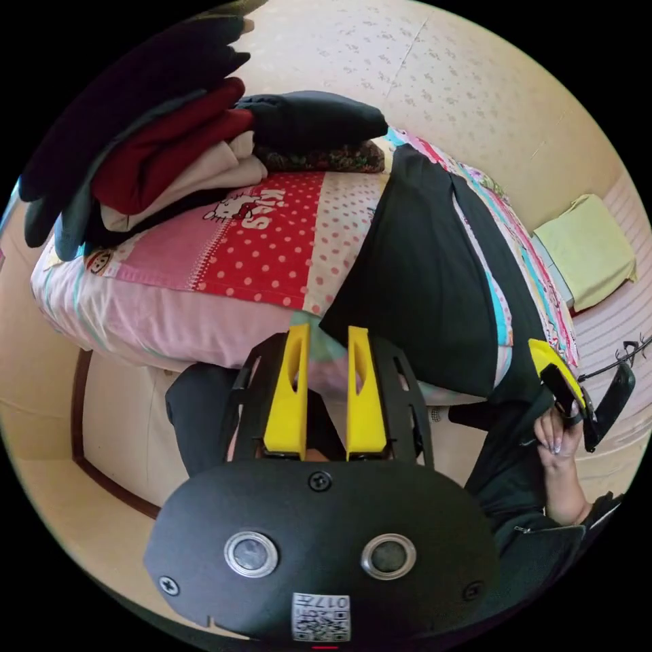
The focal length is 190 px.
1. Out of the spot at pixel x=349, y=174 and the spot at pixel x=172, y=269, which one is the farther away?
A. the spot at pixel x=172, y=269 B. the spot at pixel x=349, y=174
B. the spot at pixel x=349, y=174
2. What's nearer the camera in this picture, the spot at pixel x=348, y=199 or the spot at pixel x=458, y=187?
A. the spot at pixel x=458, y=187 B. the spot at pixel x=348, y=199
B. the spot at pixel x=348, y=199
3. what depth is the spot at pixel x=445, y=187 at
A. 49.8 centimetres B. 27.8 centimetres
A. 49.8 centimetres
